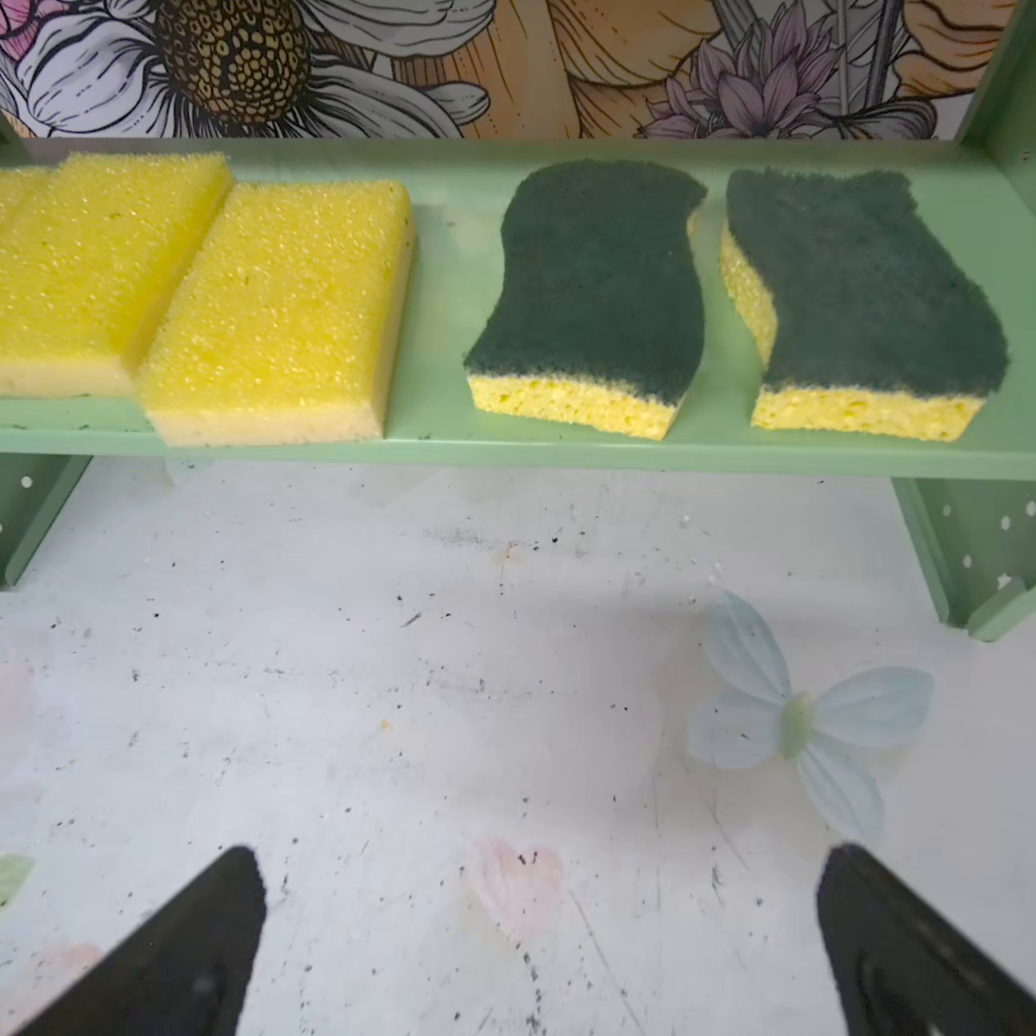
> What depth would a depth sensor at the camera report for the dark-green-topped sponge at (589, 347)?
17.1 centimetres
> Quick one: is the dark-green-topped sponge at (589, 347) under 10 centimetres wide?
Yes
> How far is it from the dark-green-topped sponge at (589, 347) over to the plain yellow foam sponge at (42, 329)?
17.3 centimetres
